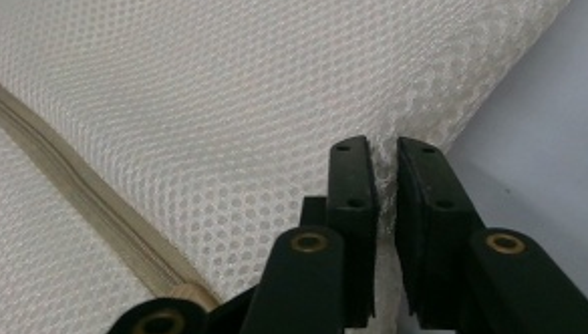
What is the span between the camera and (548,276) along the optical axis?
0.06 m

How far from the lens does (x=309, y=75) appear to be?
15.7 cm

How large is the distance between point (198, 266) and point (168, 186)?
0.110 ft

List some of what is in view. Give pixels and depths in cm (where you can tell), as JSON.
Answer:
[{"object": "zipper", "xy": [73, 180], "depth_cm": 18.5}, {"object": "mesh bag", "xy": [250, 69]}]

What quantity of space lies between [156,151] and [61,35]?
0.329ft

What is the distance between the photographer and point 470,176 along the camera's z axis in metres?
0.10

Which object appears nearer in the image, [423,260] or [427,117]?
[423,260]

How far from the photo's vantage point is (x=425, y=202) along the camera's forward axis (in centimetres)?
7.5

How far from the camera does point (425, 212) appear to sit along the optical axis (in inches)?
2.92

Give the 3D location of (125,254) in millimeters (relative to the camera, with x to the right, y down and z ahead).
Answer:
(-57, 30, 159)

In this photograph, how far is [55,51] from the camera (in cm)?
22.2

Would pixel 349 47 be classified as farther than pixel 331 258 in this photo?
Yes

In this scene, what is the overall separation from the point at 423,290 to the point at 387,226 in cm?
2.1

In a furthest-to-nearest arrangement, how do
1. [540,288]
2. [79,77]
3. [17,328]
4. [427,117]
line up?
[79,77]
[17,328]
[427,117]
[540,288]

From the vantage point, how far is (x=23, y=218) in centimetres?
18.9

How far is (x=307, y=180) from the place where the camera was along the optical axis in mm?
132

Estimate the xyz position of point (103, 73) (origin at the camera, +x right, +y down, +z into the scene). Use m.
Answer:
(-0.083, -0.041, 0.202)

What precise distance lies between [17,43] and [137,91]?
9.6 cm
